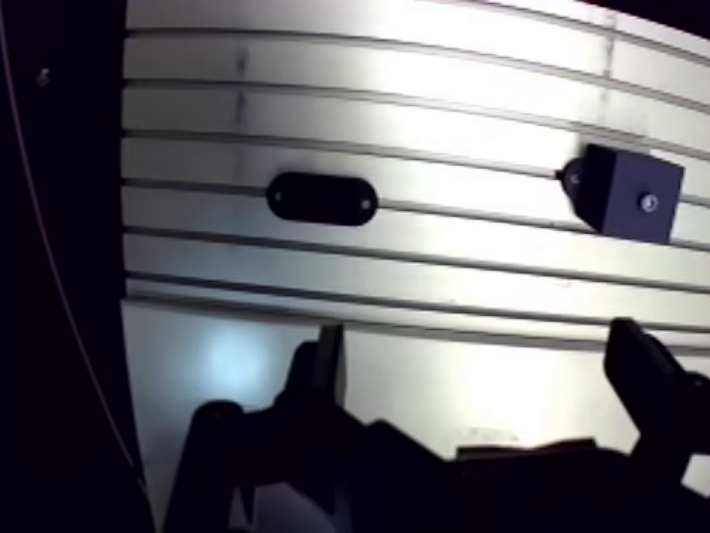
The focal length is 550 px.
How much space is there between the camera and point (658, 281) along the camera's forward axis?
534mm

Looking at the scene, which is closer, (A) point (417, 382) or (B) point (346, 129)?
(B) point (346, 129)

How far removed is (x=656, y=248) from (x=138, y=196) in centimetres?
54.5

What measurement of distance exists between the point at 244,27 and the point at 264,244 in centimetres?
21.2

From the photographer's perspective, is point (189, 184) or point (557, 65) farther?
point (189, 184)

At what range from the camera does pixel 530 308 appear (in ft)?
1.790

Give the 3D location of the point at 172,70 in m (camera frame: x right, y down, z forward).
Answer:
(-0.176, -0.187, 0.475)

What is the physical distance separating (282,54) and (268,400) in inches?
14.08

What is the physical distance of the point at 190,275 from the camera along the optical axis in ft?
1.788

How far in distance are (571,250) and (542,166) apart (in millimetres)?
94

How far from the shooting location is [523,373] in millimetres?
561

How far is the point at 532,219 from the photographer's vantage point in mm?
519

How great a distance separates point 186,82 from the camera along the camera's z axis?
485 mm

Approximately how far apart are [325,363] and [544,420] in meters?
0.516

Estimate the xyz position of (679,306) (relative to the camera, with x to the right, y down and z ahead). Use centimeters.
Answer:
(36.8, 4.6, 53.9)

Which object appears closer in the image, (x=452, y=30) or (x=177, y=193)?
(x=452, y=30)

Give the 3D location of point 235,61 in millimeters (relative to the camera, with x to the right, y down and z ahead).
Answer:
(-112, -190, 472)

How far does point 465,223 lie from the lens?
51.8 centimetres

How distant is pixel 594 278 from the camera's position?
53.5 centimetres

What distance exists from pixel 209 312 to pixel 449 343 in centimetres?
25.0

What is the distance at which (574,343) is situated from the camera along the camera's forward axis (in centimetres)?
55.6
